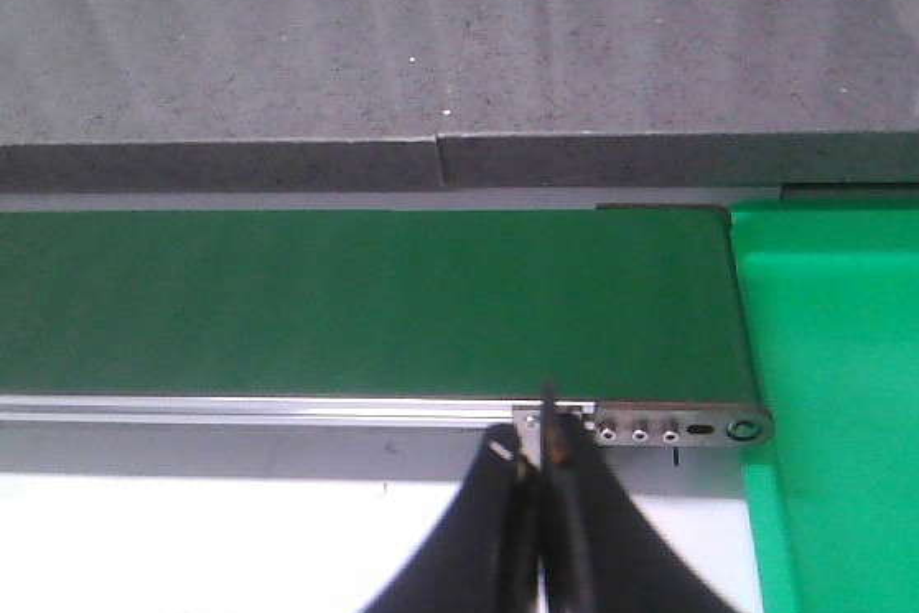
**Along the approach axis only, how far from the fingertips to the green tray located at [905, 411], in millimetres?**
292 millimetres

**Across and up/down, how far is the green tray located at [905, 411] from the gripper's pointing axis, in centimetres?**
20.4 centimetres to the right / 16.3 centimetres down

